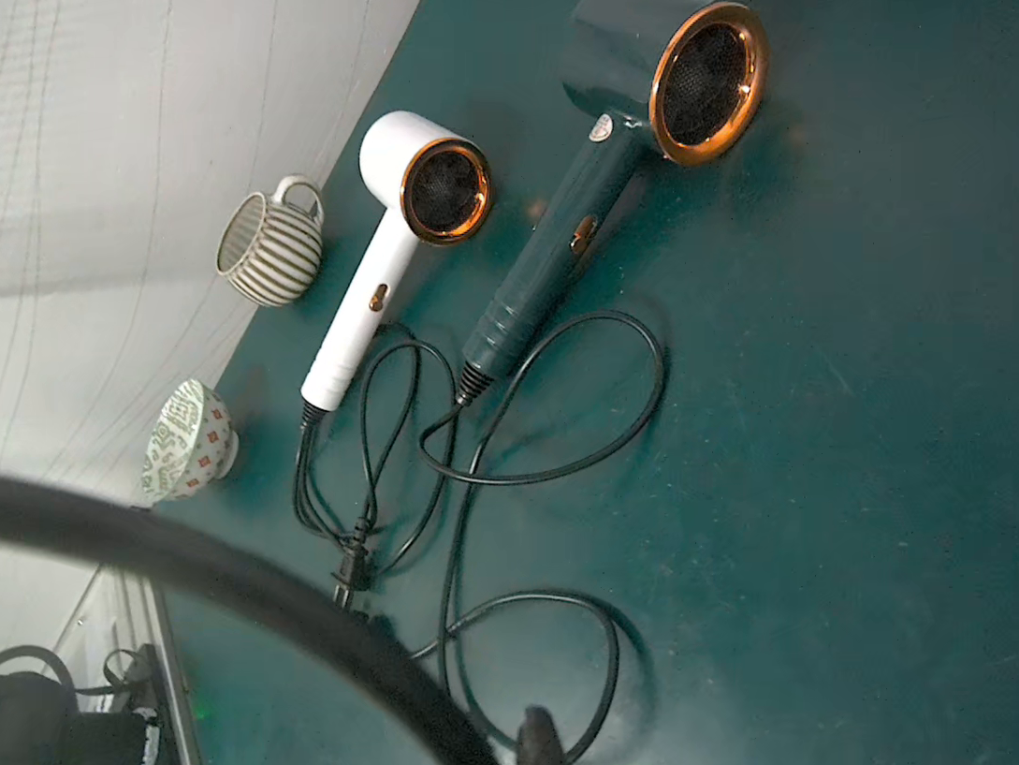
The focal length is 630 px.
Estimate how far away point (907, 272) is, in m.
0.284
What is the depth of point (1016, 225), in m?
0.262
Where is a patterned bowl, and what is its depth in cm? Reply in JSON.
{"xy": [193, 448], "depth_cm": 60.1}
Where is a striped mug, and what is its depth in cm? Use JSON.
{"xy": [269, 246], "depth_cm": 63.0}
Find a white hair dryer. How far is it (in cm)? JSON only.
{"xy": [412, 233], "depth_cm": 51.6}
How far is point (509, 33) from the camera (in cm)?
58.9
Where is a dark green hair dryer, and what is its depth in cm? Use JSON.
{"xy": [605, 162], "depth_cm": 38.0}
